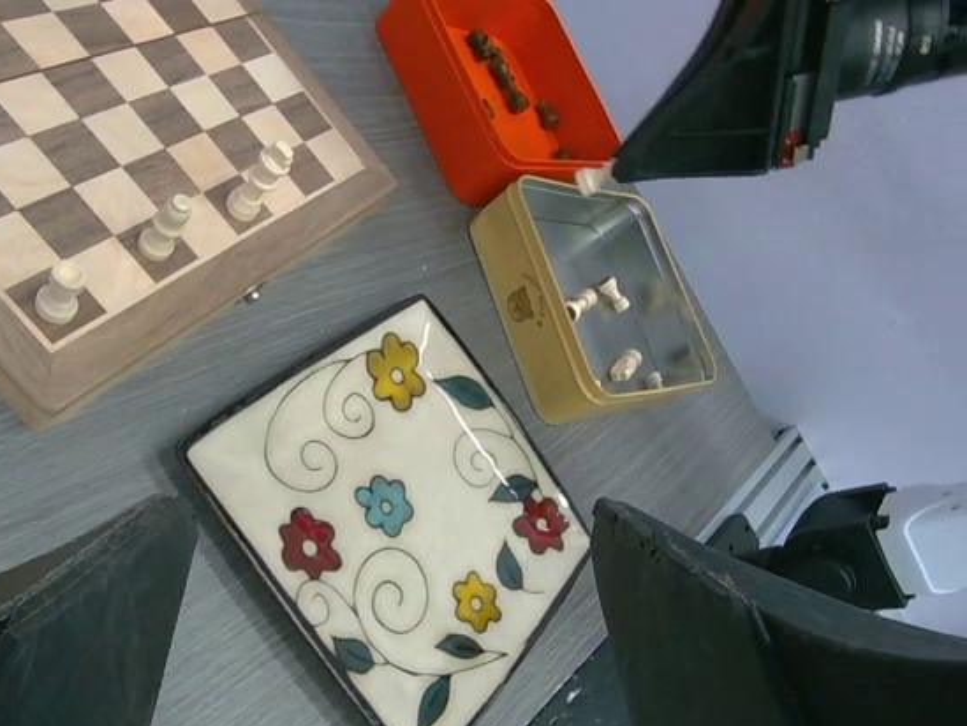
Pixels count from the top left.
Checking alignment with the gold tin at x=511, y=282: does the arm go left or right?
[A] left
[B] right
[B]
